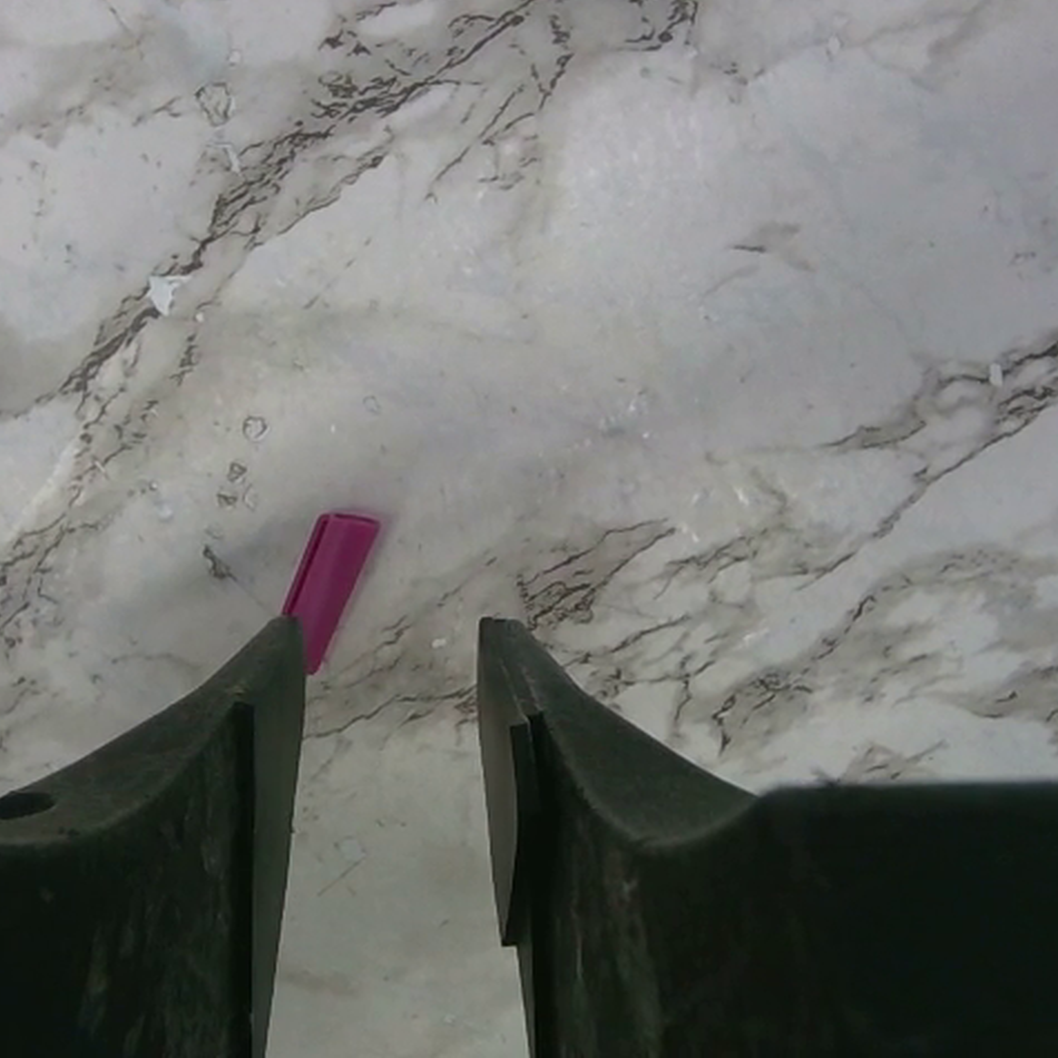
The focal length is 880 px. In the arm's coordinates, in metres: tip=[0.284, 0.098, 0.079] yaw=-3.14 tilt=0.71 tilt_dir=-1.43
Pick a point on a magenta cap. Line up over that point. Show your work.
Magenta cap: at (341, 544)
Spot straight below the gripper: (429, 554)
Gap right in the picture ≈ -0.020 m
Gap up in the picture ≈ 0.004 m
Picture right, in the arm's axes = (cos(yaw), sin(yaw)) = (cos(-3.14), sin(-3.14)) = (-1.000, -0.002)
Picture up, in the arm's axes = (-sin(yaw), cos(yaw)) = (0.002, -1.000)
Move = gap right × picture right + gap up × picture up = -0.020 × (-1.000, -0.002) + 0.004 × (0.002, -1.000) = (0.020, -0.004) m
New position = tip + move = (0.284, 0.098) + (0.020, -0.004) = (0.304, 0.094) m
Length of the move = √(0.020² + (-0.004)²) = 0.02040 m
Lined up already (within 0.02 m)? 0.02040 ≥ 0.02, so no
